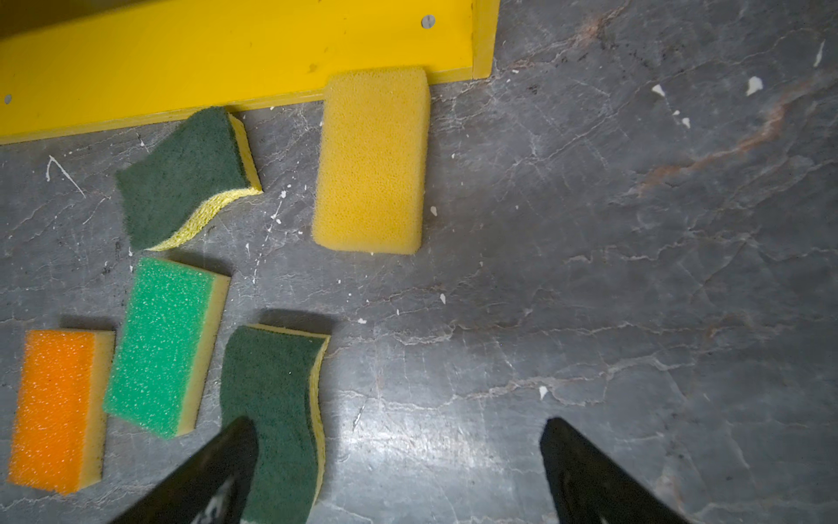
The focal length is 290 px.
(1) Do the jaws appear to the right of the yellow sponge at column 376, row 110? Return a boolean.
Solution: true
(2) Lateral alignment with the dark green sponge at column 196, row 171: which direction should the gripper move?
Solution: left
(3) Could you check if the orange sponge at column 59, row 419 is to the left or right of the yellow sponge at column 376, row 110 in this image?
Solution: left
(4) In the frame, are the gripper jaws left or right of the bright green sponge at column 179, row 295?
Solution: right
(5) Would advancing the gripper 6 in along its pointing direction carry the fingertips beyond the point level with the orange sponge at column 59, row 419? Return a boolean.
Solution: true
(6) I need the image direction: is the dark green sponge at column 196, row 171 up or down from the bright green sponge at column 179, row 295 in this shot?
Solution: up
